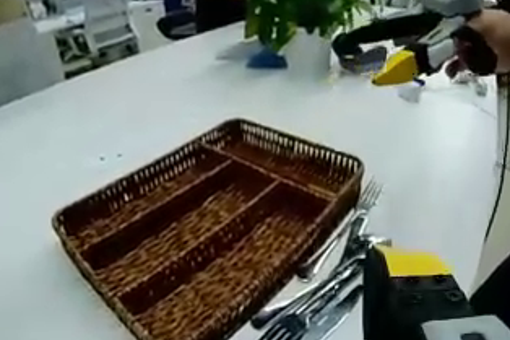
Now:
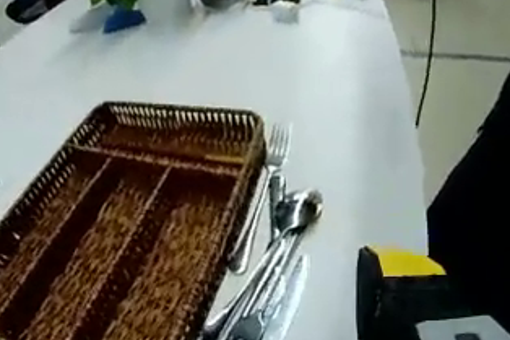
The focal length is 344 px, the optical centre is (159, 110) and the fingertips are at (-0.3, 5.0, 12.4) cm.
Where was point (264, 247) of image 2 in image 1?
[332, 267]
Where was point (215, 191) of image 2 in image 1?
[307, 214]
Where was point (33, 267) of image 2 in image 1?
[130, 223]
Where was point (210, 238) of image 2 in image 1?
[290, 245]
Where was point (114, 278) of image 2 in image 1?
[199, 252]
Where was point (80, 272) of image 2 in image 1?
[172, 240]
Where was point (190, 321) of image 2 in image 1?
[247, 303]
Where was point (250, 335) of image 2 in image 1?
[293, 330]
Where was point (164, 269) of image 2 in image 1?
[244, 258]
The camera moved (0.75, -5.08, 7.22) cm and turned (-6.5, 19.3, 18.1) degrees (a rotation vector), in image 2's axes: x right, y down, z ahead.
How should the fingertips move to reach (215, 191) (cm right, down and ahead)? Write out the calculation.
In image 1: (307, 214)
Lens distortion: large, but it has little effect on this depth
Without the rotation = (307, 214) rotated by (6.5, -19.3, -18.1) degrees = (199, 138)
Parallax in y = 138 - 191 = -53 px
Pixels from centre = 138 - 110 = 28 px
Depth = (focal length × move down - pixels from centre × move ahead) / parallax = (344 × (-5.08) - 28 × 7.22) / (-53) = (-1747.52 - 202.16) / (-53) = -1949.68 / (-53) = 36.8 cm
Right of the camera ≈ 6.2 cm
Down from the camera ≈ 8.9 cm
From the fingertips = (right, down, depth) - fingertips = (6.2, 8.9, 36.8) - (-0.3, 5.0, 12.4) = (6.5, 3.9, 24.4) cm
Is that point where the fingertips would close? no
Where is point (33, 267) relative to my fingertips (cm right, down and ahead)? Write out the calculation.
In image 1: (130, 223)
Lens distortion: too large to triangulate
Depth by eye ≈ 31.3 cm
Right of the camera ≈ -13.1 cm
Down from the camera ≈ 16.3 cm
From the fingertips = (right, down, depth) - fingertips = (-13.1, 16.3, 31.3) - (-0.3, 5.0, 12.4) = (-12.8, 11.3, 18.9) cm
Is that point where the fingertips would close? no
